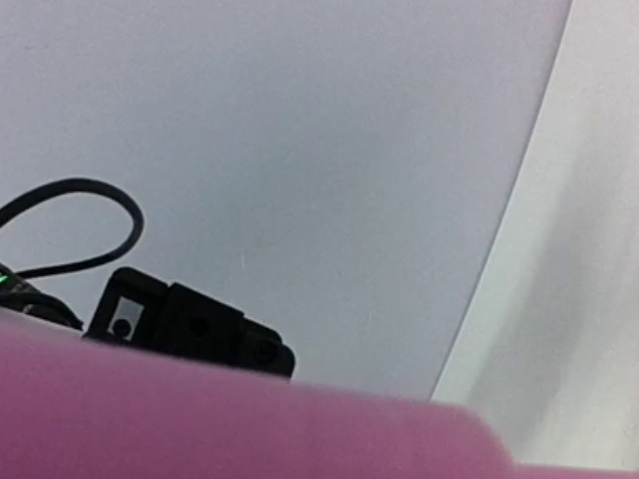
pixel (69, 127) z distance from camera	44.6 cm.
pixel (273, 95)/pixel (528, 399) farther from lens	Pixel (273, 95).
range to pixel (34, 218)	45.4 cm.
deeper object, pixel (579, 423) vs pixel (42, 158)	Pixel (42, 158).
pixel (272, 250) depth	47.5 cm.
